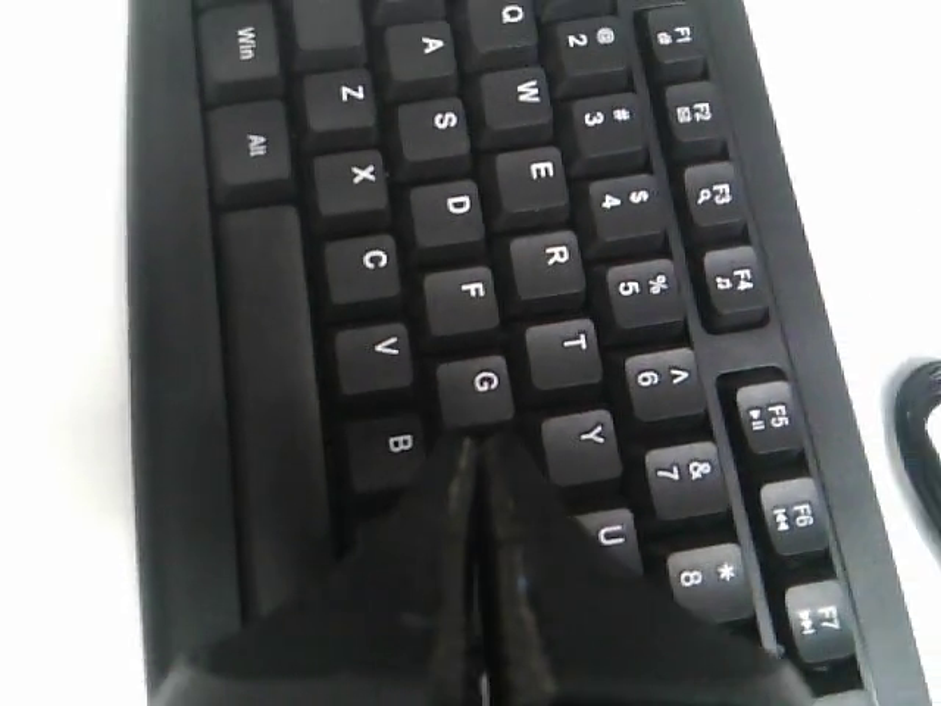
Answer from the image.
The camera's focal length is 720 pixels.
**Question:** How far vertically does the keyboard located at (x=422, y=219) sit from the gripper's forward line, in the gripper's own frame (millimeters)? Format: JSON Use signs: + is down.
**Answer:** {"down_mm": -41}

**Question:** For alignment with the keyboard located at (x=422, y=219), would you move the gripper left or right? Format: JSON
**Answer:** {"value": "left"}

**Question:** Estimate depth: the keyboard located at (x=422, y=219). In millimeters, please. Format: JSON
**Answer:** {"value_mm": 151}

